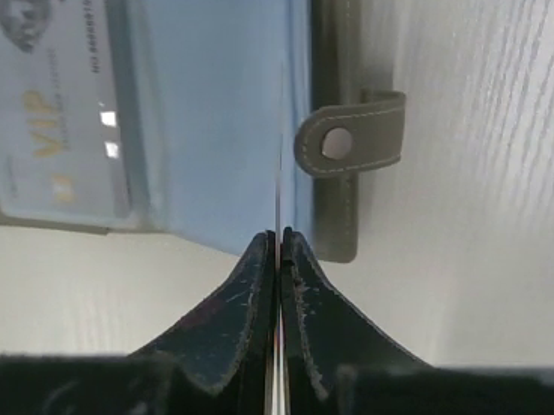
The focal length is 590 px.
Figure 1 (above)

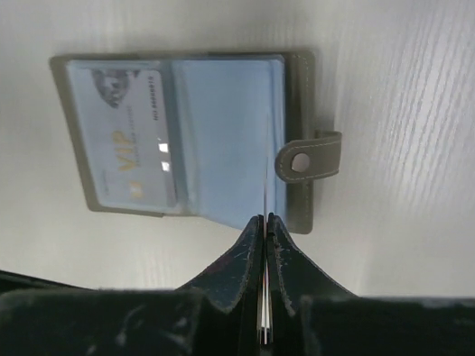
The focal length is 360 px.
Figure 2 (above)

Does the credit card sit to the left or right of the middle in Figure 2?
left
